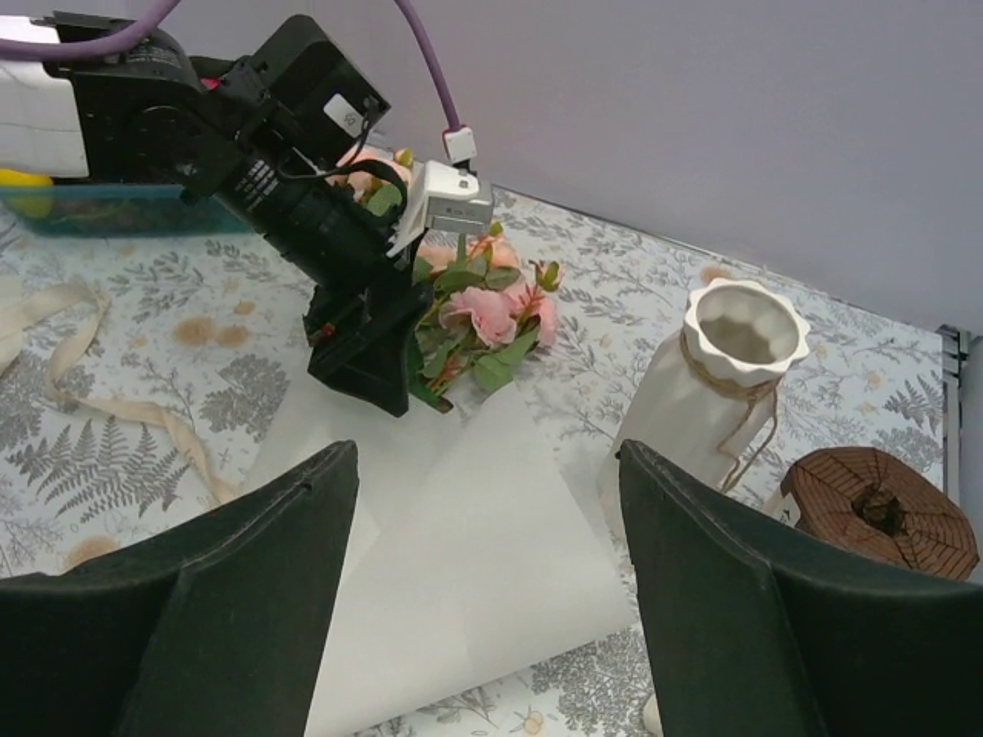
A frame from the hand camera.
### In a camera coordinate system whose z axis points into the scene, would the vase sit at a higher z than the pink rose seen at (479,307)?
no

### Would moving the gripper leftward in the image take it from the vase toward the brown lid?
no

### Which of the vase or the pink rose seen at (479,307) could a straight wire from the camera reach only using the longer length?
the pink rose

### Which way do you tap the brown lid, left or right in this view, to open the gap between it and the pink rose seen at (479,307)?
right

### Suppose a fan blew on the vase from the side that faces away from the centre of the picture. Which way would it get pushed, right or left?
left

